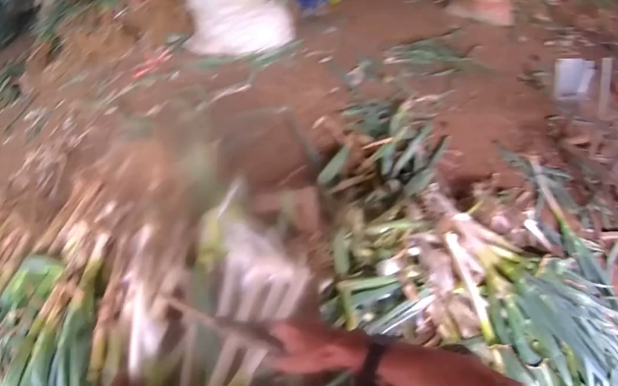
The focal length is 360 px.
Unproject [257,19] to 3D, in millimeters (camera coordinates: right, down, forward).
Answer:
(-260, -949, 1780)

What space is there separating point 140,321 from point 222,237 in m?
0.268

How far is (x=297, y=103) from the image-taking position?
1.484 m

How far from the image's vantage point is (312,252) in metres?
0.730

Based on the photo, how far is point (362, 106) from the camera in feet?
4.829

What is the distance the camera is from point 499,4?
6.760ft

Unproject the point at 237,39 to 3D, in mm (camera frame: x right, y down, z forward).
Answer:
(-362, -817, 1747)

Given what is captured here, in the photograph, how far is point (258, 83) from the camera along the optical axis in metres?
1.587

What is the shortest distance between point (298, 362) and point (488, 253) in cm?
67.2

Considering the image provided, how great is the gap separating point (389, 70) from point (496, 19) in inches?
43.91

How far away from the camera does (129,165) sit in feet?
2.730

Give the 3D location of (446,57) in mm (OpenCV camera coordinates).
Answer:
(783, -746, 1796)

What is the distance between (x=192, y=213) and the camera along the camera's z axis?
0.737 m

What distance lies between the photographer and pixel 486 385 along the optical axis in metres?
0.325

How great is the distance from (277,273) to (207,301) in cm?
15.0

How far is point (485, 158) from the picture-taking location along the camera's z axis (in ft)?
4.310
